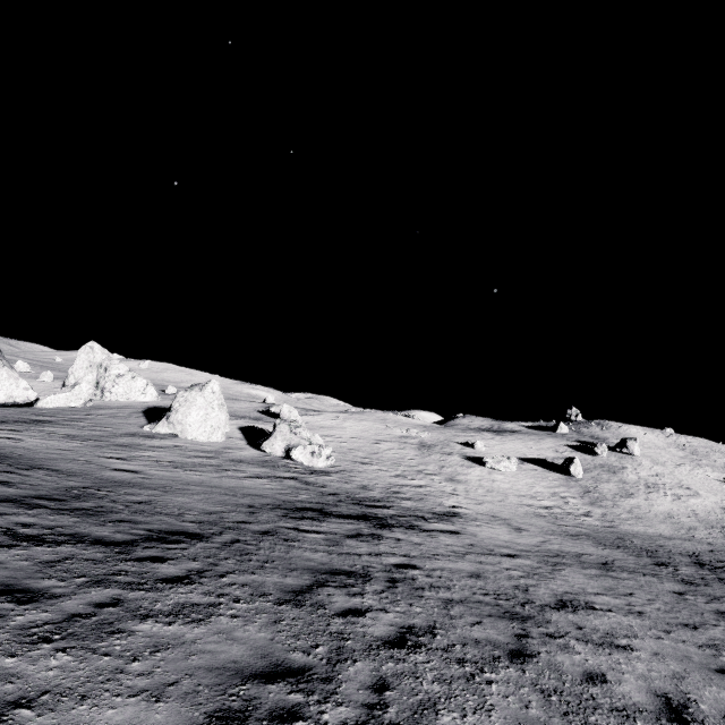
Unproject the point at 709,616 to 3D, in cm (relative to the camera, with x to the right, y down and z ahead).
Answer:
(993, 727, 1037)

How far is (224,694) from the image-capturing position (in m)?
4.03

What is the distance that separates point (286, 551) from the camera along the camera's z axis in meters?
9.40

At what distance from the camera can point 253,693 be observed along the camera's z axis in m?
4.14

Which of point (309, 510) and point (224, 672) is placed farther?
point (309, 510)

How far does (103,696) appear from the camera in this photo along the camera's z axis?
3689mm

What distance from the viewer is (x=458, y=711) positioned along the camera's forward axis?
453cm

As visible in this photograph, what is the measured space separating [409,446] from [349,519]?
27.1m

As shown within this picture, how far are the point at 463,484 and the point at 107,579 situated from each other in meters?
29.5

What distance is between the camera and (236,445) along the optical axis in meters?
27.5

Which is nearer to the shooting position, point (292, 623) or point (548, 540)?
point (292, 623)

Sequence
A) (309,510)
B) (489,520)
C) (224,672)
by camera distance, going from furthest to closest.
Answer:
1. (489,520)
2. (309,510)
3. (224,672)

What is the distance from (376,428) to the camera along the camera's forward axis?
157 feet

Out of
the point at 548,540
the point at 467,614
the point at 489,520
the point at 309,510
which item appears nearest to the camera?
the point at 467,614

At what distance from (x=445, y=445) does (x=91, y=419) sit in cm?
3627

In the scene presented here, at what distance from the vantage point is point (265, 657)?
191 inches

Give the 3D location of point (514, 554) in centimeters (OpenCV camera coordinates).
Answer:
(580, 731, 1380)

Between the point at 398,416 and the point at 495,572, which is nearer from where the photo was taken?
the point at 495,572

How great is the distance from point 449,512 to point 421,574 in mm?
11981

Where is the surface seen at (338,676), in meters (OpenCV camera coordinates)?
(-0.32, 4.12, 4.75)

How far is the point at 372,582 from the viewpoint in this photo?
8328 millimetres

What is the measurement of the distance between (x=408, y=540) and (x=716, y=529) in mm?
31162

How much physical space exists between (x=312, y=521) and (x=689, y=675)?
10.0m
